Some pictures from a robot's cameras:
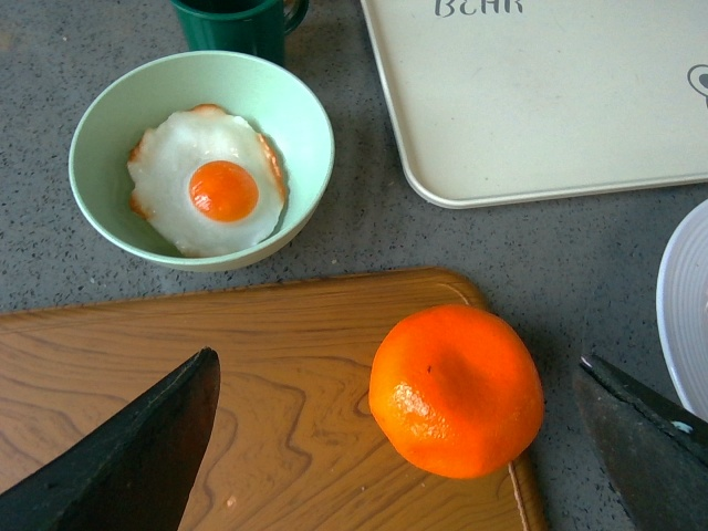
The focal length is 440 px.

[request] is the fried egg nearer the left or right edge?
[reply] Left
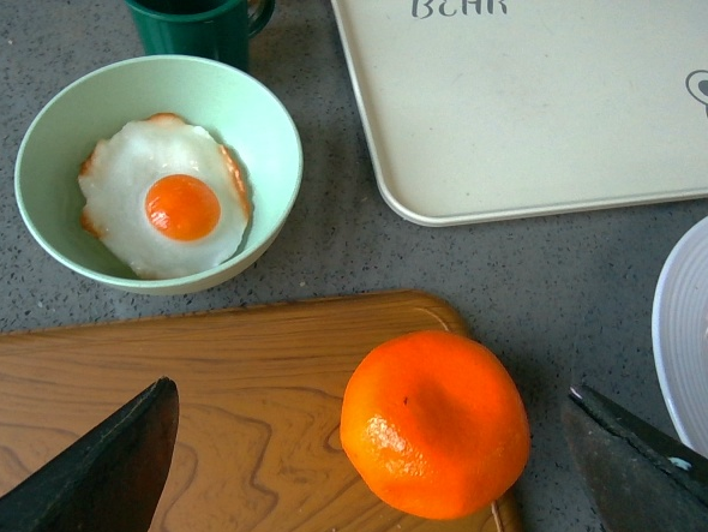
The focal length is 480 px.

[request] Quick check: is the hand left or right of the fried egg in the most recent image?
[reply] Right
